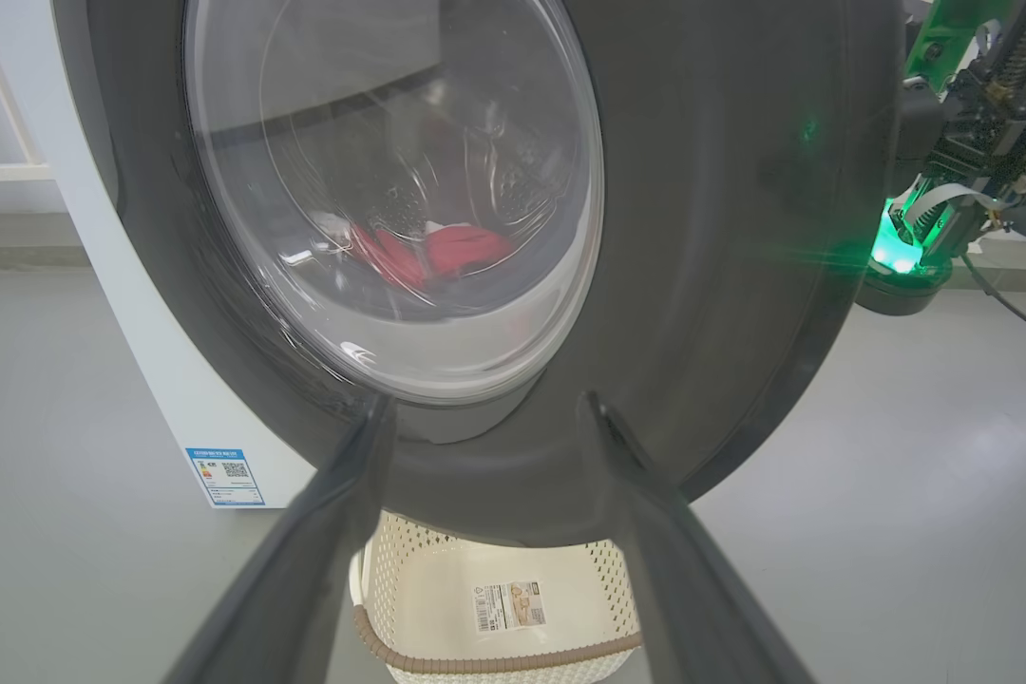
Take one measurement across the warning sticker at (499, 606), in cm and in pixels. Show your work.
True span: about 7.5 cm
Endpoints: (474, 610), (542, 601)
Span in the image = sqrt((542 - 474)^2 + (610 - 601)^2) = 69 px
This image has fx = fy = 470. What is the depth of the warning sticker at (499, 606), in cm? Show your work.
Depth = focal length * true span / span in the image = 470 * 7.5 / 69 = 51.1 cm
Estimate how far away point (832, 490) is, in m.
0.655
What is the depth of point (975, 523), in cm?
60.3
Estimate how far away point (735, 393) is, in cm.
17.1
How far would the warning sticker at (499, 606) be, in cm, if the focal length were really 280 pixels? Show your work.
Depth = focal length * true span / span in the image = 280 * 7.5 / 69 = 30.4 cm
